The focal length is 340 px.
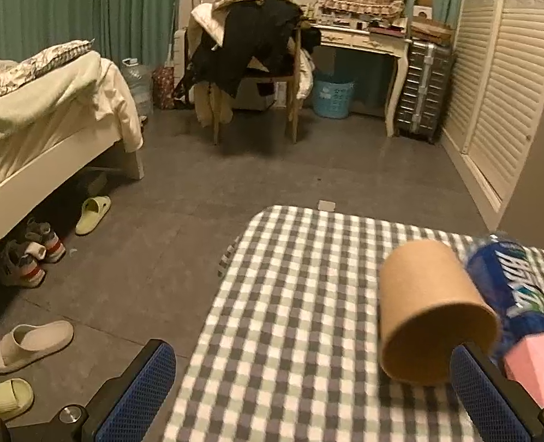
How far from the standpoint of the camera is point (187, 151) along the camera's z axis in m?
1.823

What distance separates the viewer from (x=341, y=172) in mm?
1670

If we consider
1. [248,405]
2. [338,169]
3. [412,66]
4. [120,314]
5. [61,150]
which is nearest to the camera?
[248,405]

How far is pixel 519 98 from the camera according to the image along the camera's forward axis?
1110 mm

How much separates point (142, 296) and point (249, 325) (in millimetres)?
800

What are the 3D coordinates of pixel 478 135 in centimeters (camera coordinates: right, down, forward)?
(114.7, -51.4, 159.7)

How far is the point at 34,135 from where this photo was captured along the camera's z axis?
844mm

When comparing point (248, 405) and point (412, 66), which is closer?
point (248, 405)

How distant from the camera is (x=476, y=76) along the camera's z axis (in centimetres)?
159.1

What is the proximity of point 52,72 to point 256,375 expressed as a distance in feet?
3.789

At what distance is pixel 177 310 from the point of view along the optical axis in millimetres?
918

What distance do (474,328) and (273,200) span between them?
1.235 meters

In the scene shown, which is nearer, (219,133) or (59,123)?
(59,123)

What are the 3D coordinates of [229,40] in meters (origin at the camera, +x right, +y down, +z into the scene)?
(-0.205, -0.805, 1.338)

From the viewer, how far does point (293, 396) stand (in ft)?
0.686

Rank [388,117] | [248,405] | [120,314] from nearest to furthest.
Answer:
[248,405]
[120,314]
[388,117]

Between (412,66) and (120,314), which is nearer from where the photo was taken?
(120,314)

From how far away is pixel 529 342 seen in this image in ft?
0.615

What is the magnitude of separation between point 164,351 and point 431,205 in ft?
5.184

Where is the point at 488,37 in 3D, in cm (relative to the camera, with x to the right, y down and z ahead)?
(116.5, -107.7, 139.2)

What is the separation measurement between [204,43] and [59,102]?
2.829 ft

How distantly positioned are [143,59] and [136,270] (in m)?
2.567

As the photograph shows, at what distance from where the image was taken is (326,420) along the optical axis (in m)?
0.194
